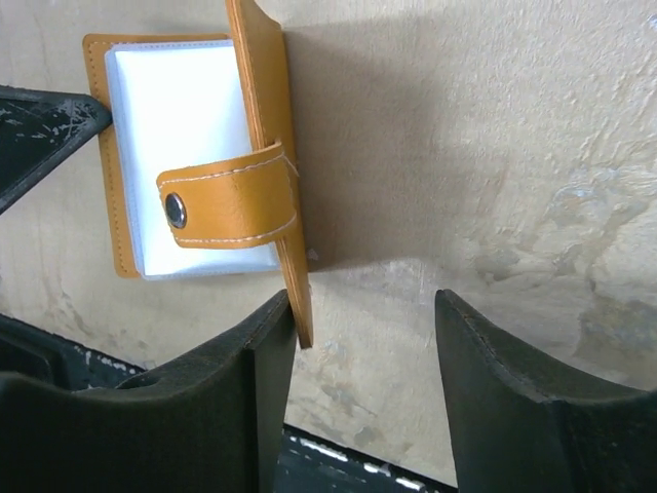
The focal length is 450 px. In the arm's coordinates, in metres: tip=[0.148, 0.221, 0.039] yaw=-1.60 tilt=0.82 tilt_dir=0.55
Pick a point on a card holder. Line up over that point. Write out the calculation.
Card holder: at (230, 197)
Going straight down, the gripper lands at: (407, 276)
Gap right in the image ≈ -0.020 m
Gap up in the image ≈ 0.036 m
Image right, in the arm's axes = (cos(yaw), sin(yaw)) = (cos(-1.60), sin(-1.60)) = (-0.029, -1.000)
Image up, in the arm's axes = (-sin(yaw), cos(yaw)) = (1.000, -0.029)
Move = gap right * image right + gap up * image up = -0.020 * (-0.029, -1.000) + 0.036 * (1.000, -0.029) = (0.037, 0.019) m
Target = tip + move = (0.148, 0.221) + (0.037, 0.019) = (0.185, 0.240) m
Distance to move = sqrt(0.037^2 + 0.019^2) = 0.042 m
Lined up to begin with (within 0.02 m)? 0.042 >= 0.02, so no
